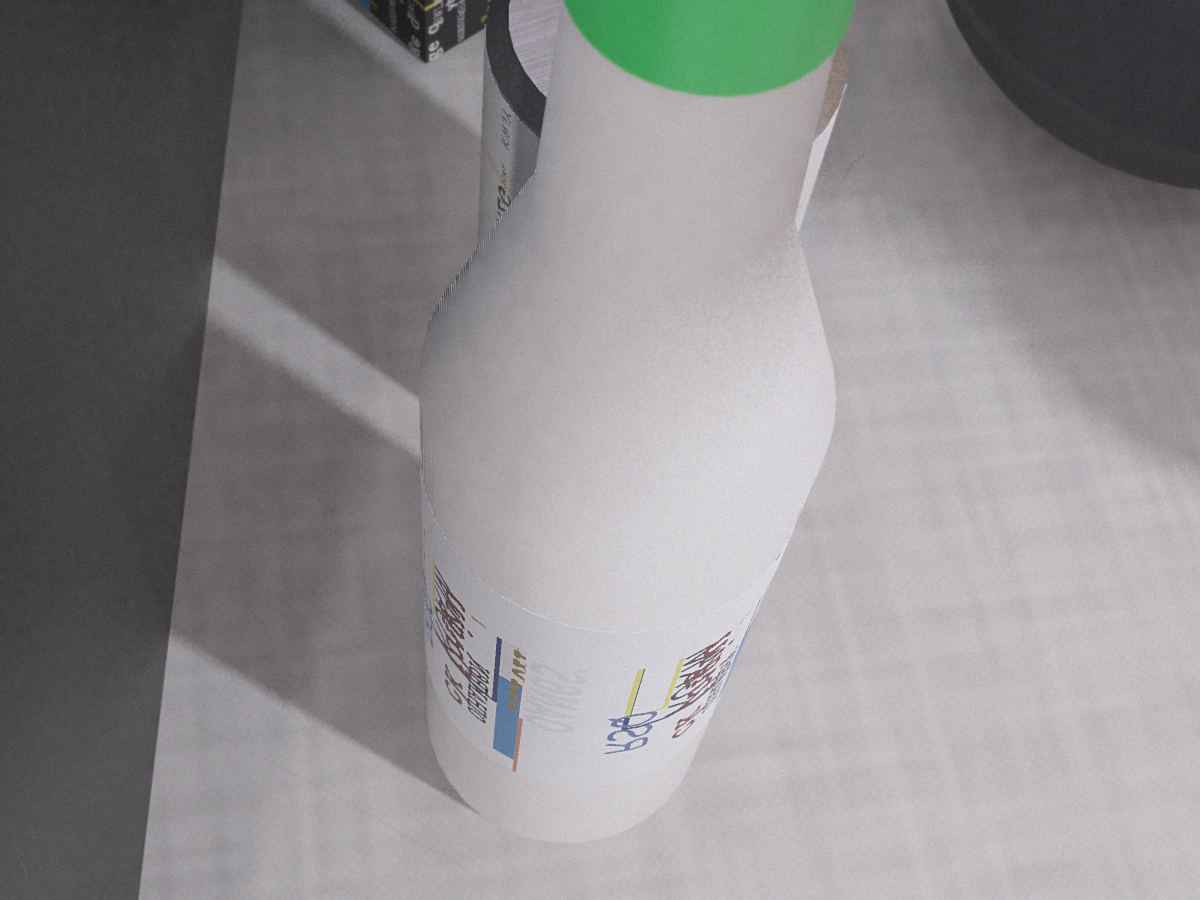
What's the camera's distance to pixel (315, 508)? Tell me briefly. From the viewpoint of this photo, pixel (315, 508) is 366 millimeters away.
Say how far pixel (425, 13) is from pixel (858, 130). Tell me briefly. The vector from pixel (425, 13) to pixel (858, 130) has a length of 121 millimeters.
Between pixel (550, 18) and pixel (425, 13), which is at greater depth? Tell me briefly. Ranking pixel (550, 18) and pixel (425, 13) by depth, the farther comes out as pixel (425, 13).
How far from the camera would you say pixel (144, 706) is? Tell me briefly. Relative to the camera, pixel (144, 706) sits at a depth of 321 millimeters.
